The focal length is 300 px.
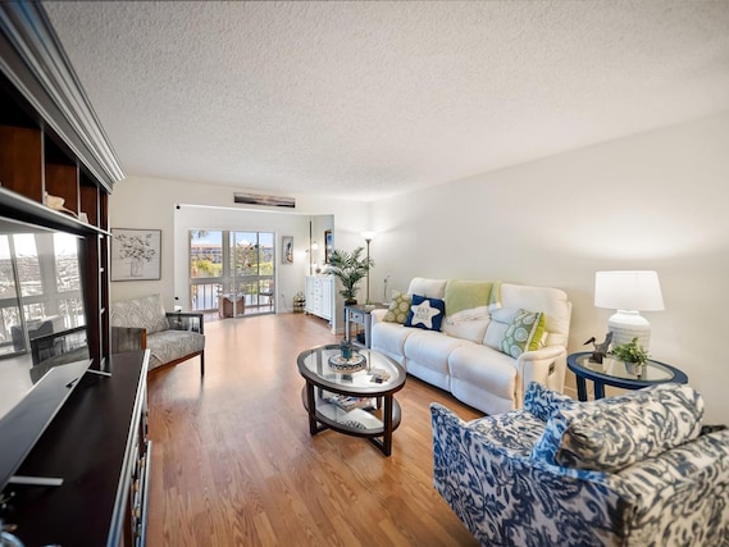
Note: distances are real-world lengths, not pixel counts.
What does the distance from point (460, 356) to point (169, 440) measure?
2.37 metres

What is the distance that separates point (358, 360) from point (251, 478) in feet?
3.42

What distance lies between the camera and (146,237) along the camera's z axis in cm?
376

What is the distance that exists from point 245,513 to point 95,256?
167 centimetres

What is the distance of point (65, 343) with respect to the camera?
1.41m

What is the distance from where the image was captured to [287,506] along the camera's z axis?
5.43 ft

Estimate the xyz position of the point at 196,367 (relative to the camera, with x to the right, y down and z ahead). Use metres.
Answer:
(-2.01, 1.12, 3.68)

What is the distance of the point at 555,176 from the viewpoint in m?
2.95

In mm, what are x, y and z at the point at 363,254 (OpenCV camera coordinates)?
(-16, -352, 5539)

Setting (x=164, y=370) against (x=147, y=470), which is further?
(x=164, y=370)

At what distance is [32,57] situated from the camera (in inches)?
34.1

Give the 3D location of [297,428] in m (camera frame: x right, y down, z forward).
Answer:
(-0.52, 1.21, 2.38)

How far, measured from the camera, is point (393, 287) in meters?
5.10

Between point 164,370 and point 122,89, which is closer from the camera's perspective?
point 122,89

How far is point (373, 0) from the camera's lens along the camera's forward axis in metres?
1.14

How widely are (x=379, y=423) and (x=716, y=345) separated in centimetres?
242

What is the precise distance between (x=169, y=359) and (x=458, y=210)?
12.0 feet

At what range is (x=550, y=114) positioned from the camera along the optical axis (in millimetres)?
2079

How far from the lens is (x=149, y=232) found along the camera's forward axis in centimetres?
377

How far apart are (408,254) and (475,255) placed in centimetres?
125

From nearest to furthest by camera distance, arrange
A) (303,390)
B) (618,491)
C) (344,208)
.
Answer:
(618,491) < (303,390) < (344,208)

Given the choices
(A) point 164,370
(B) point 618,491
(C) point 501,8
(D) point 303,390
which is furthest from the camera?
(A) point 164,370

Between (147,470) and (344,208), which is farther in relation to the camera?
(344,208)
